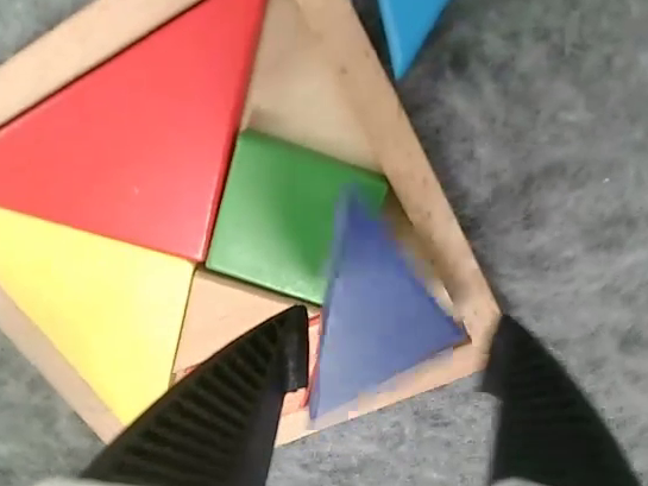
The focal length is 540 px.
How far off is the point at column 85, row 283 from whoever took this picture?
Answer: 143mm
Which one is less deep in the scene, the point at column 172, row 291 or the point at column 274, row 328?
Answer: The point at column 274, row 328
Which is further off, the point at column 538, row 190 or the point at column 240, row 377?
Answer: The point at column 538, row 190
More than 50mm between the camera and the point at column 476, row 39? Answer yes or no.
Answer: Yes
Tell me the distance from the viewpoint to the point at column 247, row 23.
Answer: 111mm
